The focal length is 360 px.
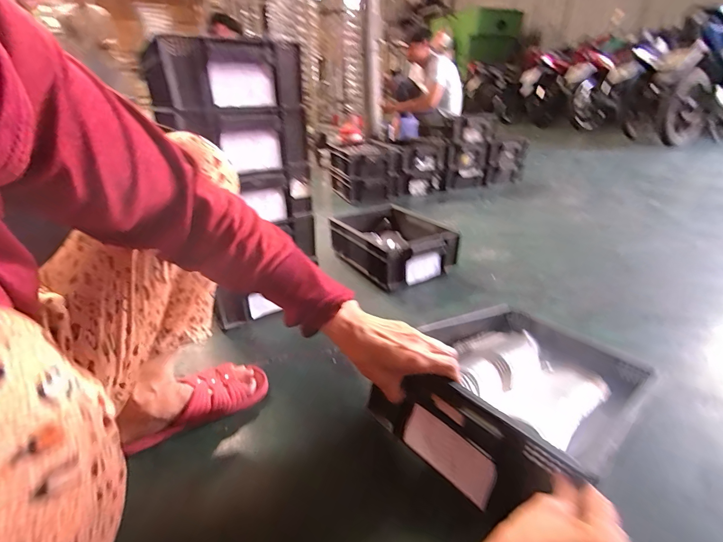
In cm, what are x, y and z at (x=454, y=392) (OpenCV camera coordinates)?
(9.4, 12.4, 36.5)

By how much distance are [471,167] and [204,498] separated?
5.803ft

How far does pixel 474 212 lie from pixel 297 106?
1069 millimetres

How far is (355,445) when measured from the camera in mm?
548

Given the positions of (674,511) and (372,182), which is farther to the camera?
(372,182)

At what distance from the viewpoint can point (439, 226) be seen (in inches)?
41.41

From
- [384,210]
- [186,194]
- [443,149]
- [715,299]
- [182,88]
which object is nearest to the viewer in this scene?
[186,194]

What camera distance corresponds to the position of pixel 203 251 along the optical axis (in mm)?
348

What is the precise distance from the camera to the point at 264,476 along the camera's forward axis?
500 mm

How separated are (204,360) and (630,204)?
1.942 meters

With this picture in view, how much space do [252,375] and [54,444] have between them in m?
0.524

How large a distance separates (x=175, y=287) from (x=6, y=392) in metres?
0.379

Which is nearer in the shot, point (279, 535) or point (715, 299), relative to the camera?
point (279, 535)

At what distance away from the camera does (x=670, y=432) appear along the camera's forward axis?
0.560 m

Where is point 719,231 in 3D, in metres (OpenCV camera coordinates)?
(1.316, -0.145, 1.316)

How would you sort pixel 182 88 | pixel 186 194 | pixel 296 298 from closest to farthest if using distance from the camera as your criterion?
pixel 186 194 → pixel 296 298 → pixel 182 88

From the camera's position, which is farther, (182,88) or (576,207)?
(576,207)

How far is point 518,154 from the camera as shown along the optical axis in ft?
6.442

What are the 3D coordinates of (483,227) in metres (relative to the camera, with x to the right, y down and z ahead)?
(0.469, -0.167, 1.385)

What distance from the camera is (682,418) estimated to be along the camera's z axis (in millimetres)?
571

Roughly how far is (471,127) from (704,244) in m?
1.031

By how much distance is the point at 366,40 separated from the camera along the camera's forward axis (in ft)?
6.909

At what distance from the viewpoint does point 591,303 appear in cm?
87.7
